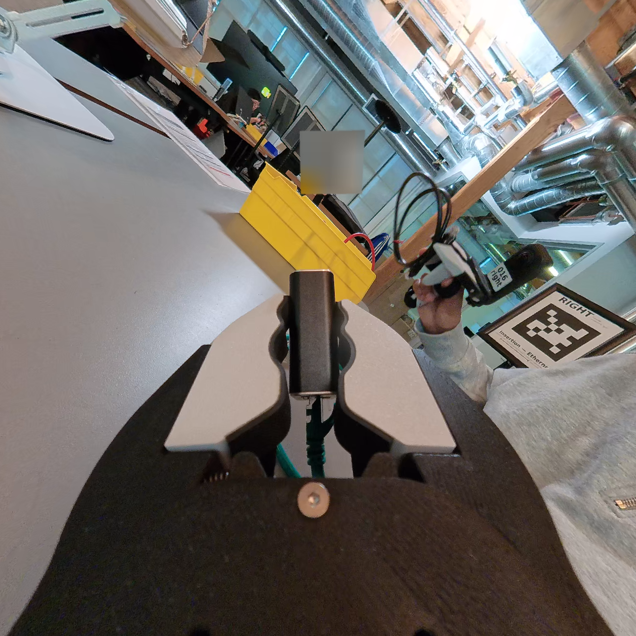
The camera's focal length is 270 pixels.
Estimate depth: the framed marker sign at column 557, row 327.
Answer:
Approximately 82.6 cm.
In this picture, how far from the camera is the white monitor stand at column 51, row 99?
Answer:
Approximately 28.0 cm.
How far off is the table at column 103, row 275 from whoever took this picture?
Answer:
That's 17.5 cm.
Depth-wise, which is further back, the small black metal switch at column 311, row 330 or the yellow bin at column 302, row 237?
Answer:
The yellow bin is farther.
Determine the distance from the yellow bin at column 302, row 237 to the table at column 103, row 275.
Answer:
Around 35.8 cm.
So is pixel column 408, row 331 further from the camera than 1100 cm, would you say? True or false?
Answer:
false
